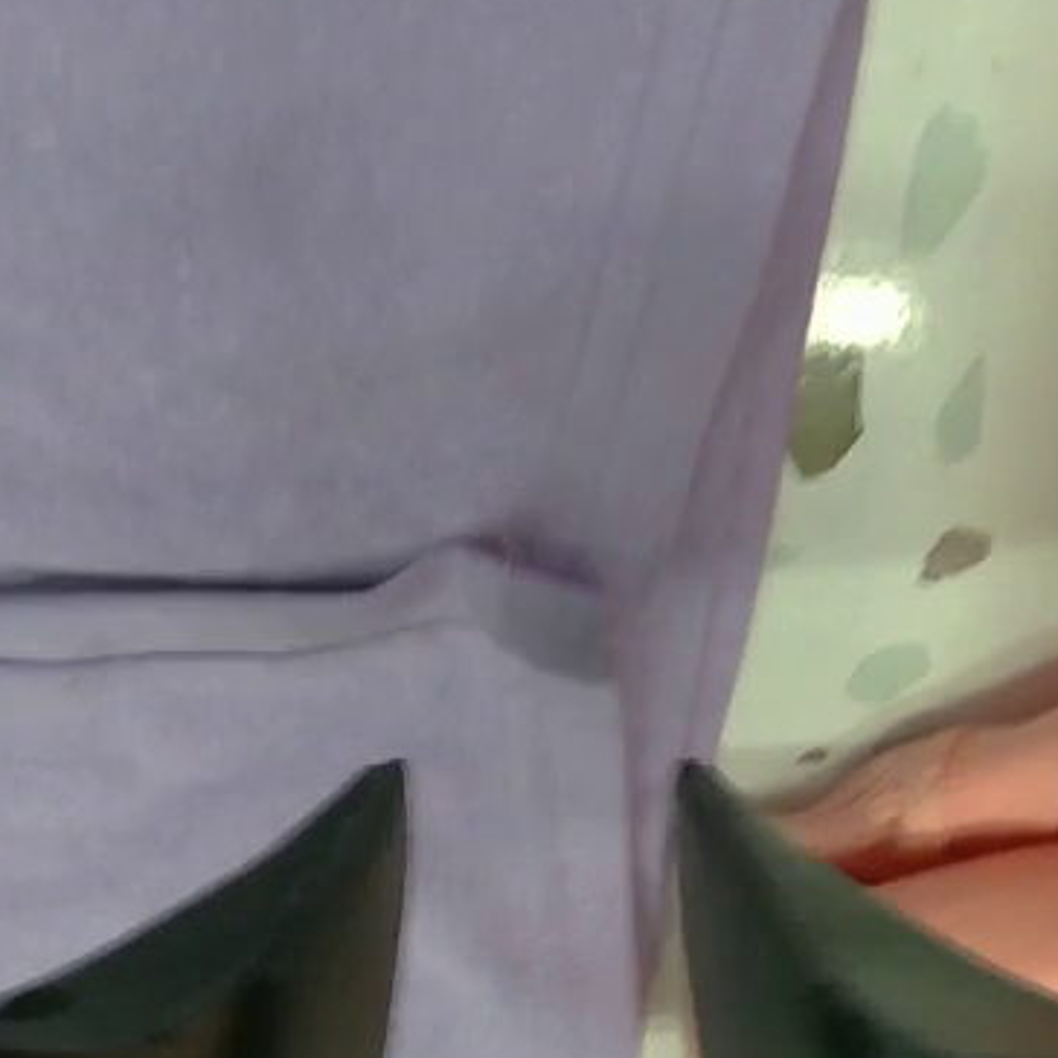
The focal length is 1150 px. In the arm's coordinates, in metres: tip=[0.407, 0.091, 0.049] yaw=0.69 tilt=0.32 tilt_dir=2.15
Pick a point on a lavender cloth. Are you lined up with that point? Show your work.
Lavender cloth: pixel (207, 260)
Going straight down, the gripper lands at: (531, 636)
Offset right in the image ≈ -0.042 m
Offset up in the image ≈ 0.059 m
Image right, in the arm's axes = (cos(yaw), sin(yaw)) = (cos(0.69), sin(0.69)) = (0.771, 0.637)
Image up, in the arm's axes = (-sin(yaw), cos(yaw)) = (-0.637, 0.771)
Move = offset right × image right + offset up × image up = -0.042 × (0.771, 0.637) + 0.059 × (-0.637, 0.771) = (-0.070, 0.019) m
New position = tip + move = (0.407, 0.091) + (-0.070, 0.019) = (0.337, 0.110) m
Distance to move = √((-0.070)² + 0.019²) = 0.073 m
Lined up (within 0.02 m)? 0.073 ≥ 0.02, so no
